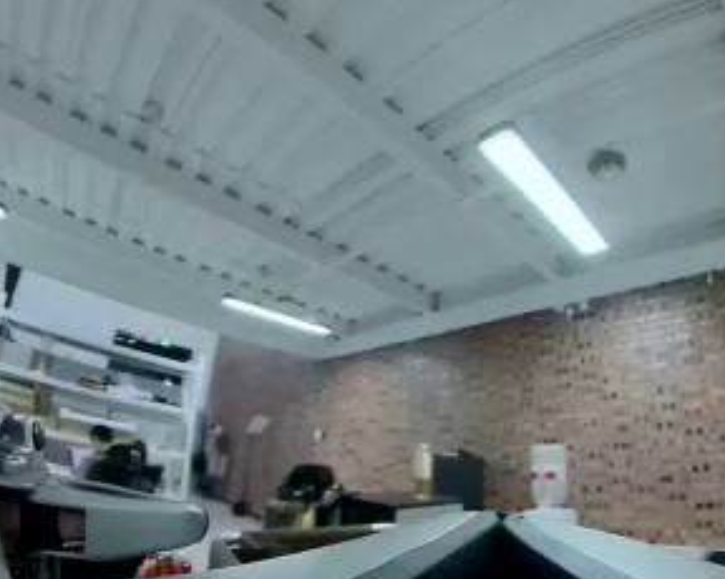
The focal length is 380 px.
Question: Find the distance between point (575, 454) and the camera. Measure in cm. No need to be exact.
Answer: I'd estimate 307cm.

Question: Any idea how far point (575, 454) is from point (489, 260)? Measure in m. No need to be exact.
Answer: They're about 2.32m apart.

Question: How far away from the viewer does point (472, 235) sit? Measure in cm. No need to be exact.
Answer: Approximately 374cm.

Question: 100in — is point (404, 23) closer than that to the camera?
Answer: yes

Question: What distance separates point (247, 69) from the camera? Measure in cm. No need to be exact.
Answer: It's about 243cm away.

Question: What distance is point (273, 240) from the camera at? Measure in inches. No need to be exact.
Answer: I'd estimate 157in.

